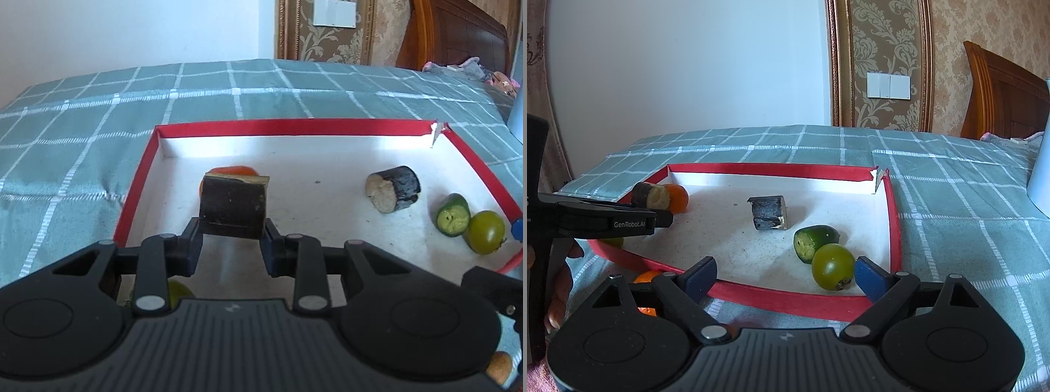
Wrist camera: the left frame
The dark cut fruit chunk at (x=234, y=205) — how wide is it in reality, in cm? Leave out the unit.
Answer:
3.2
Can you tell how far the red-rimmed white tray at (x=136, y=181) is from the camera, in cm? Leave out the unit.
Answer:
18.8
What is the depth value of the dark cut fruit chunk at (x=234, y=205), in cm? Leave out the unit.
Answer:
13.2
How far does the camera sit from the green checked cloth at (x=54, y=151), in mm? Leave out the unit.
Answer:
275
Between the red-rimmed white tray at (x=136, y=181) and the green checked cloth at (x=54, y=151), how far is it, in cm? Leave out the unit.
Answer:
16.5
